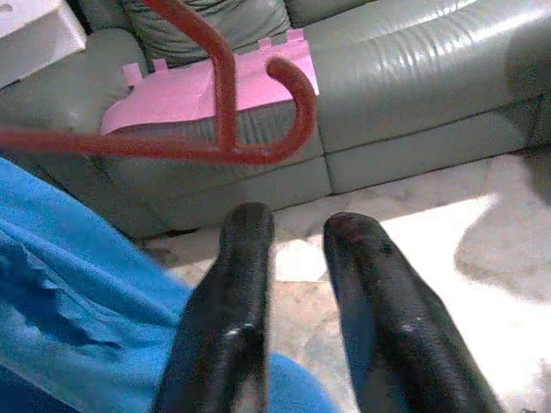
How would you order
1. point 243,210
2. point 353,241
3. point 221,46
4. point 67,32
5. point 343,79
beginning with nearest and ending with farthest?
1. point 353,241
2. point 243,210
3. point 221,46
4. point 343,79
5. point 67,32

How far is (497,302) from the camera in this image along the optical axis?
760 millimetres

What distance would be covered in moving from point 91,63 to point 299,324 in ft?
2.996

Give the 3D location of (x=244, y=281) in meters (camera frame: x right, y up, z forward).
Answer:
(-0.006, -0.014, 0.063)

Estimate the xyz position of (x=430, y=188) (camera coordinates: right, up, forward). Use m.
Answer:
(0.436, 0.051, 0.994)

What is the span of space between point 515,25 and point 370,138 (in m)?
0.383

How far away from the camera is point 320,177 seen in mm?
954

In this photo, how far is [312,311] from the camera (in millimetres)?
847

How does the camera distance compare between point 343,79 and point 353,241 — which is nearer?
point 353,241

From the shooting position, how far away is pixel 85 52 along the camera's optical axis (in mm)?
1017

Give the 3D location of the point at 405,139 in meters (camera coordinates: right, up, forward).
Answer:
(0.321, 0.168, 0.874)

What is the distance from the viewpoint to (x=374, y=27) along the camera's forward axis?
948 mm

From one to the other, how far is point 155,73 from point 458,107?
847 mm

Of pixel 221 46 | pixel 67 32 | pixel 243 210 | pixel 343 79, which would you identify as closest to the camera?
pixel 243 210

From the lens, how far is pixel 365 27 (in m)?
0.965

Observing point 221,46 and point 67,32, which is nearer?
point 221,46

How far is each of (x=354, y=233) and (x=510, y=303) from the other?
85.5 centimetres

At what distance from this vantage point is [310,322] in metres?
0.830

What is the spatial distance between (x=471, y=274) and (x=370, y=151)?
0.380 meters

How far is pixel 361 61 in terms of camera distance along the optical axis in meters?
0.802

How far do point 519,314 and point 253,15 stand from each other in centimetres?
111.5

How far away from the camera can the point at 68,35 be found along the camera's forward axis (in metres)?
0.978

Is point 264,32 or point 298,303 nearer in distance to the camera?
point 298,303
